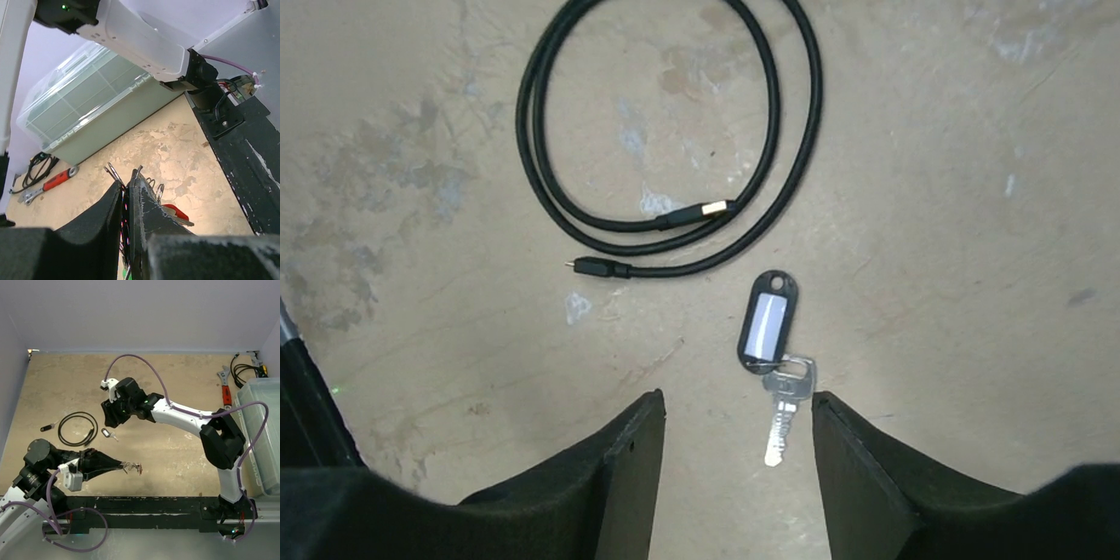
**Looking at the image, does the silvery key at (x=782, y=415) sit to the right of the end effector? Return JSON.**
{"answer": true}

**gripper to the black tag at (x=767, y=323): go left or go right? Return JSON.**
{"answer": "right"}

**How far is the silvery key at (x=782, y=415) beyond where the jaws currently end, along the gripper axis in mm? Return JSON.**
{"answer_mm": 46}

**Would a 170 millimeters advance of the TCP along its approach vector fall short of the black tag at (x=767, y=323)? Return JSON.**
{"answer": false}

